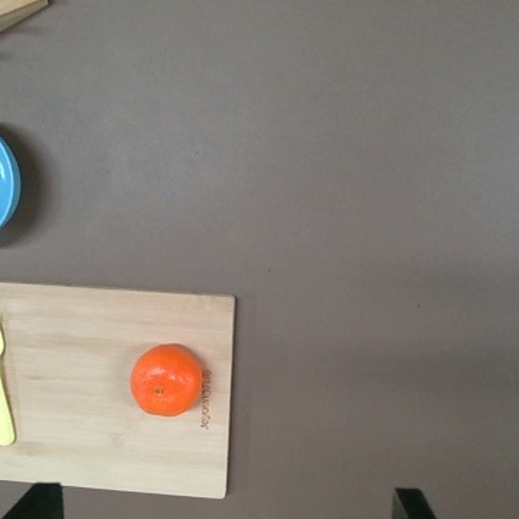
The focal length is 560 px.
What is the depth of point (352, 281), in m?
0.610
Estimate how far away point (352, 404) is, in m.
0.635
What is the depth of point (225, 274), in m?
0.616
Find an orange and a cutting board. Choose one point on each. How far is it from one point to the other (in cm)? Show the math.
Orange: at (167, 369), depth ≈ 56.9 cm
Cutting board: at (75, 338), depth ≈ 62.6 cm
Offset across the image ≈ 11.7 cm
Depth offset = 62.6 - 56.9 = 5.7 cm
Straight-line distance = √(offset across the image² + depth offset²) = √(11.7² + 5.7²) = 13.0 cm
